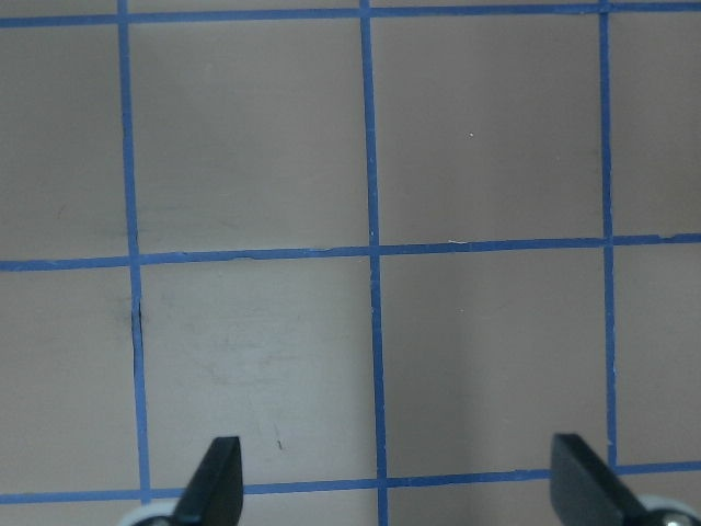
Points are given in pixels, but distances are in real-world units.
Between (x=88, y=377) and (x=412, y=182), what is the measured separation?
387mm

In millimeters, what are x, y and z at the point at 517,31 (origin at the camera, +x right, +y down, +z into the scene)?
(163, -232, 508)

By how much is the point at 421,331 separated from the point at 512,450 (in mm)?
154

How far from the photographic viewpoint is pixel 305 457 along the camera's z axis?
0.520 m

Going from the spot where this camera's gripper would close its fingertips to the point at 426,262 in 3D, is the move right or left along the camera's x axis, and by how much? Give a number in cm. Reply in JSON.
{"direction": "right", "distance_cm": 6.1}

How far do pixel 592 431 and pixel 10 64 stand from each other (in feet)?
2.297

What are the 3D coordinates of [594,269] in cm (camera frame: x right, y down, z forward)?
(24.2, 0.7, 51.4)

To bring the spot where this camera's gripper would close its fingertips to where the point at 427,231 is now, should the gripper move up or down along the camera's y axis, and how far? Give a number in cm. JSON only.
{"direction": "up", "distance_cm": 8.9}

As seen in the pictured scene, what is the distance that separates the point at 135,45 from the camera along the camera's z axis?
0.509 metres

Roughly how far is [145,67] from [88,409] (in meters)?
0.353

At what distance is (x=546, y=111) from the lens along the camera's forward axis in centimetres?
51.0

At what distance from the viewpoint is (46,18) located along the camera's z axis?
0.509 m

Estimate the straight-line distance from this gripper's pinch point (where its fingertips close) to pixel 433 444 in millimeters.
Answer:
387

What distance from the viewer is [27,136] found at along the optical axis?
0.512 metres

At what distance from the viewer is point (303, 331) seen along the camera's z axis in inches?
20.35

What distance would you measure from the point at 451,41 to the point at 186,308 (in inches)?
14.98

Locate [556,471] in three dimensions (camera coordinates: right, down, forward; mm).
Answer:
(56, 59, 142)

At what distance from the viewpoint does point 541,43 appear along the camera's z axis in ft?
1.668

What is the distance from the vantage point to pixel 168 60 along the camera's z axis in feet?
1.672

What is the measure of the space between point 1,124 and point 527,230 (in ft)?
1.786

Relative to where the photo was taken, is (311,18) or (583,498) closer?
(583,498)

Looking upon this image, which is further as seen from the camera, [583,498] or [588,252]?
[588,252]

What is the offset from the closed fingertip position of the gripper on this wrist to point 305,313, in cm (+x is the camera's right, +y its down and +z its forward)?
(-6.3, -0.6, 35.6)

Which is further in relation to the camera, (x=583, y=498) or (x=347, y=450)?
(x=347, y=450)

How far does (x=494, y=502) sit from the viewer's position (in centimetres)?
52.0
